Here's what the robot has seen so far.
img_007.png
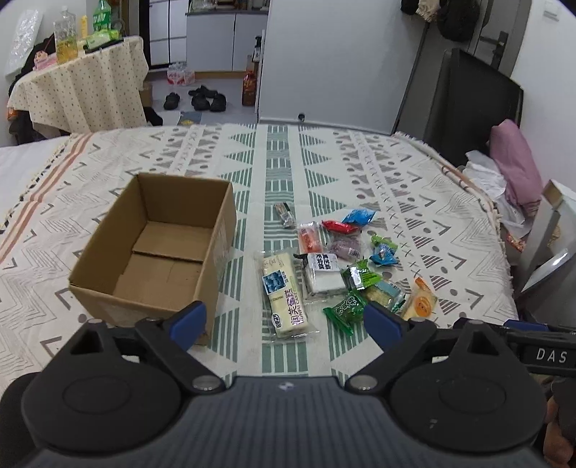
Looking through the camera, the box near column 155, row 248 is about 14 inches away.
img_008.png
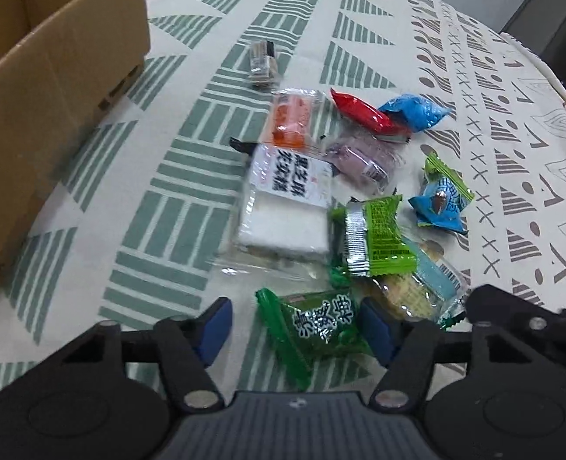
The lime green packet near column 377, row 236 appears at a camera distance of 6 inches.
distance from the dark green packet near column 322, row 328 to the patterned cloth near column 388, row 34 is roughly 13 inches
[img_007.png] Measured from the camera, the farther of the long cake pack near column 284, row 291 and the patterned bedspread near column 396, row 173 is the patterned bedspread.
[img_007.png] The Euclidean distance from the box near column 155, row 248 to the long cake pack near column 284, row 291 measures 8 inches.
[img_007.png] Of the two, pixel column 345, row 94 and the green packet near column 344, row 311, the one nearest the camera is the green packet near column 344, row 311.
